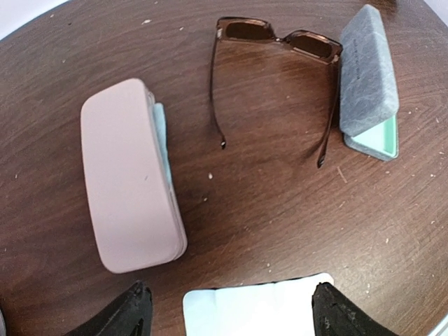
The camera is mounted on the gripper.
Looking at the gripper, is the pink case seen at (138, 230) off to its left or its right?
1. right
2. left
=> 2.
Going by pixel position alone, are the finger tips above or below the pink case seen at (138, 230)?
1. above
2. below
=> 2.
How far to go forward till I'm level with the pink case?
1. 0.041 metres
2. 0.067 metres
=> 2.
